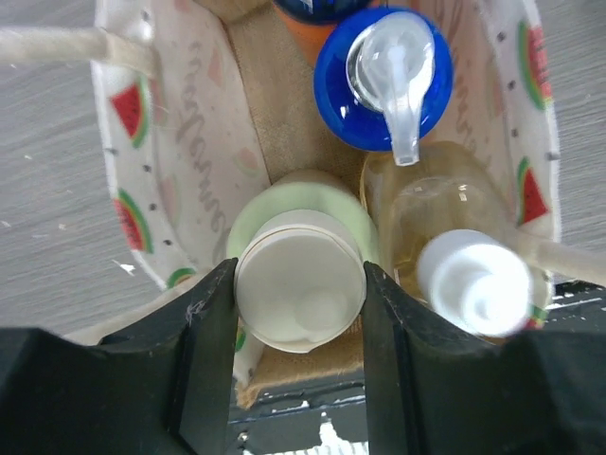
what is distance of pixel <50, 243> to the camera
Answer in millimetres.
Around 335 millimetres.
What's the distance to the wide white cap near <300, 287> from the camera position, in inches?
Around 4.9 inches.
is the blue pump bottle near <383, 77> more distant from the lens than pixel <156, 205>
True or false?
False.
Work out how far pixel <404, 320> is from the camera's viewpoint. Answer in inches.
Around 3.5 inches.
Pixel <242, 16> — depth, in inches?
Around 10.6 inches.
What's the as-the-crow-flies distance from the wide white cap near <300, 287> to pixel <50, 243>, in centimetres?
Around 31.1 centimetres.
